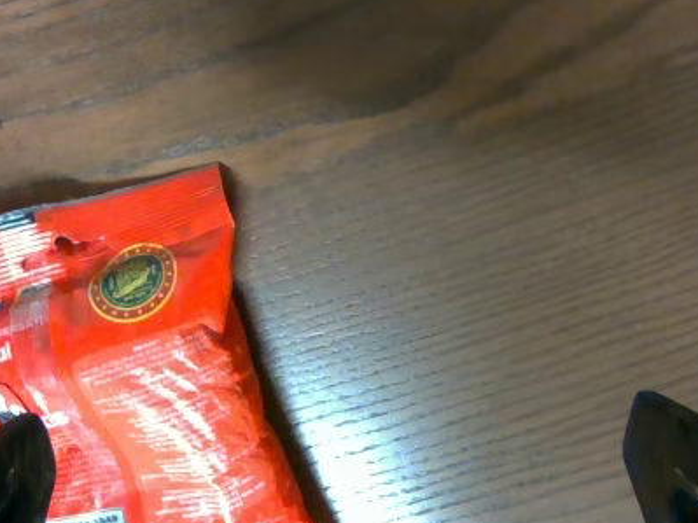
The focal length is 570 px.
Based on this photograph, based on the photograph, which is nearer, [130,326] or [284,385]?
[130,326]

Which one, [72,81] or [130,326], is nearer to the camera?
[130,326]

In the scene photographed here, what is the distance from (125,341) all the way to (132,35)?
0.106m

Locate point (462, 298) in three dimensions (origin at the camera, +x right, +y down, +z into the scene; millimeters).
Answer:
(41, 13, 209)

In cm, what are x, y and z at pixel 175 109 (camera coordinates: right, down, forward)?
(-6.1, -5.4, 19.6)

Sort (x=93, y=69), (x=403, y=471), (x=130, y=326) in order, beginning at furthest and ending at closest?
(x=403, y=471)
(x=93, y=69)
(x=130, y=326)

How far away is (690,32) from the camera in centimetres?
19.9

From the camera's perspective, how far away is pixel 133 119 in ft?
0.644

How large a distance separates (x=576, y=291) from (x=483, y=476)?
7.8 cm

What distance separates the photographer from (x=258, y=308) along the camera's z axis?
207mm

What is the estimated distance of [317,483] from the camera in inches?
8.52

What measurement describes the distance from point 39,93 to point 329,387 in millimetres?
149

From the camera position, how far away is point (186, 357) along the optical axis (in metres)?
0.174

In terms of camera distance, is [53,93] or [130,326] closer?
[130,326]

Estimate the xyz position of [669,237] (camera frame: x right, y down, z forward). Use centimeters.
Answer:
(11.5, -0.9, 20.8)

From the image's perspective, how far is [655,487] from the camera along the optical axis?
9.1cm

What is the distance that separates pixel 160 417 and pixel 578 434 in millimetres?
151

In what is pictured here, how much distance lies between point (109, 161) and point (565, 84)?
0.537 feet

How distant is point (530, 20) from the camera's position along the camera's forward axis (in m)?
0.197

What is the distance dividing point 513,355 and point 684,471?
0.130 meters

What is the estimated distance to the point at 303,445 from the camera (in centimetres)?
21.4

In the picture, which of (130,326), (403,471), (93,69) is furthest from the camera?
(403,471)

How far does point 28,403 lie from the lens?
176mm
